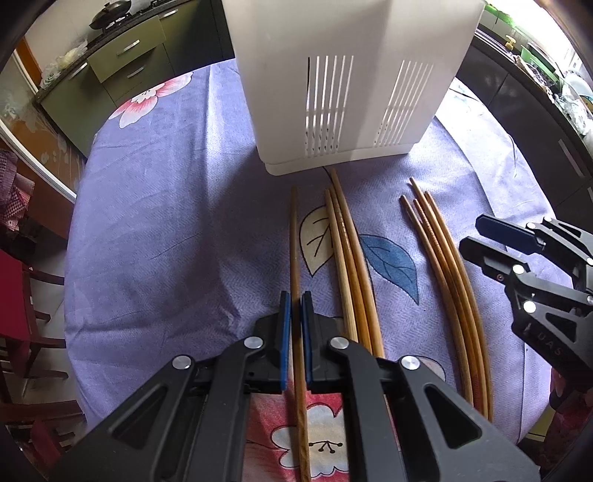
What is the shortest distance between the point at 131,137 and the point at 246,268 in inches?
8.92

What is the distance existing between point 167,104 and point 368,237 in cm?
28.2

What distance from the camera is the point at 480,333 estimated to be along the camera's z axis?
0.385ft

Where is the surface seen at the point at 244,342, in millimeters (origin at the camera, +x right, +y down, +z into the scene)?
(-19, 38, 79)

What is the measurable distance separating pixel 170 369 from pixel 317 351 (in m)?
0.054

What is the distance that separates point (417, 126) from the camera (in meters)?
0.139

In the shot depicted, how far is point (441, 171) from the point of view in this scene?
17.0cm

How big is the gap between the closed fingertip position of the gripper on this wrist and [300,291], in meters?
0.010

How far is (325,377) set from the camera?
67 millimetres

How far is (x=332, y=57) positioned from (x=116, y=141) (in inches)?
11.01

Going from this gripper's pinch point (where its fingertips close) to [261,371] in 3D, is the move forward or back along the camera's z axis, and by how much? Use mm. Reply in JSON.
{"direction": "back", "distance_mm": 61}

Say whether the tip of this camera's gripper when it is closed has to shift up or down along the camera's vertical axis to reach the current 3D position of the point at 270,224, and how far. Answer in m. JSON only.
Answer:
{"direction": "up", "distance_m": 0.047}

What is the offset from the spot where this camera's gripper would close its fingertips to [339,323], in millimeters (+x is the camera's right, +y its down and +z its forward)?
(28, 15, 2)

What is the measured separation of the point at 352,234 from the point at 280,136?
0.078 m

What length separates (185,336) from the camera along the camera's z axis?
130 millimetres

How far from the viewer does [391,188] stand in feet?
0.537

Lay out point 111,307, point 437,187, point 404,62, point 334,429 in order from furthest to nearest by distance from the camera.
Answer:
point 437,187
point 111,307
point 334,429
point 404,62

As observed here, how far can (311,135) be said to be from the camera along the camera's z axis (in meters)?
0.133

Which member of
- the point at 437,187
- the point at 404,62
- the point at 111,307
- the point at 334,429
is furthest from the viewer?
the point at 437,187

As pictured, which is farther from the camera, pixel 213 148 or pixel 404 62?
pixel 213 148

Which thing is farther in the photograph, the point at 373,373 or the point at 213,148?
the point at 213,148

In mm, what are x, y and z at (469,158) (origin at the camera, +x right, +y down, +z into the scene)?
(185, -89, 177)

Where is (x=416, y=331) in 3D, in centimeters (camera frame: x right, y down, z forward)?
(8.0, 5.8, 12.8)

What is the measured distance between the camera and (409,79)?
0.095 metres

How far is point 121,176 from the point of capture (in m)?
0.180

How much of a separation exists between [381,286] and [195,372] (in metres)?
0.119

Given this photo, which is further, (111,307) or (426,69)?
(111,307)
